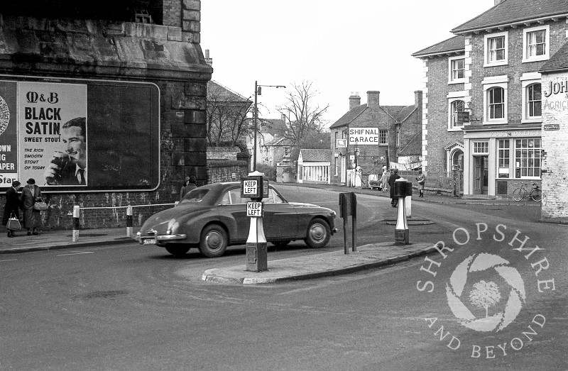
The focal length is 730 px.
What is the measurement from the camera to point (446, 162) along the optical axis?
49.6 m

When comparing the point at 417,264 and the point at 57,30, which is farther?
the point at 57,30

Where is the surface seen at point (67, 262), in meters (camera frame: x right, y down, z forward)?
(-4.30, 1.52, 14.57)

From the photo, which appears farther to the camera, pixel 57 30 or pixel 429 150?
pixel 429 150

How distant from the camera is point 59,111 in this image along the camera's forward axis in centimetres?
2205

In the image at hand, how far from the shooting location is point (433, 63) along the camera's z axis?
2000 inches

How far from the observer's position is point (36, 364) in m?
6.33

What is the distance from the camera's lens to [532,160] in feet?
133

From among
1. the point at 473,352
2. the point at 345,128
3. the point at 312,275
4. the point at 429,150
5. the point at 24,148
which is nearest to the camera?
the point at 473,352

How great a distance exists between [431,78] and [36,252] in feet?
126

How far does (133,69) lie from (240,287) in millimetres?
13753

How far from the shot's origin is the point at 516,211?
31344mm

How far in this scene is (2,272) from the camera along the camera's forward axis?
42.8 feet

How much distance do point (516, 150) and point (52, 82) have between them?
91.7ft

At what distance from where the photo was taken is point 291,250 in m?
16.5

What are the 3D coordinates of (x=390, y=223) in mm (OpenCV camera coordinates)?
(3518, 1247, 24344)

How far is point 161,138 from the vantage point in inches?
929

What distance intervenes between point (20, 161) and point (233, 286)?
513 inches

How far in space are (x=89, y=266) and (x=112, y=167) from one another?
31.5 ft

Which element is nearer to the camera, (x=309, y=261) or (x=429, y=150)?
(x=309, y=261)

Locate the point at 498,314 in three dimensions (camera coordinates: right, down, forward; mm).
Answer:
(2354, 1421, 8078)

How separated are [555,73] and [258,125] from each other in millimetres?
31536

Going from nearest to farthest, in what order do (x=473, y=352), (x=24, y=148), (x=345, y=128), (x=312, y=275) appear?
(x=473, y=352)
(x=312, y=275)
(x=24, y=148)
(x=345, y=128)
